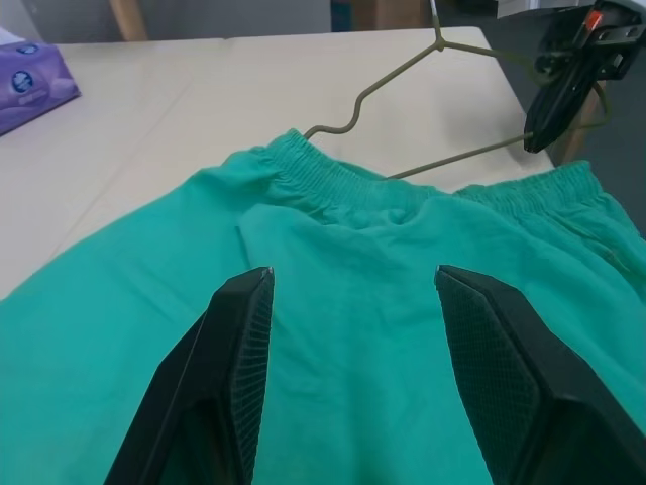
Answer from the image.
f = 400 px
From the camera's point of view, is point (389,301) more than 50 cm away?
No
Estimate depth: point (219,396). [cm] A rough figure will do.
6
What distance separates point (480,255) from the camera, in cm? A rough figure will do.
22
For this image, determine the depth of point (61,249). [cm] A rough figure will do.
29
Quick one: point (527,403) nearer the lens than point (262,365)?
Yes
Point (412,421) is how far from the camera, in cm? A rough figure will do.
17
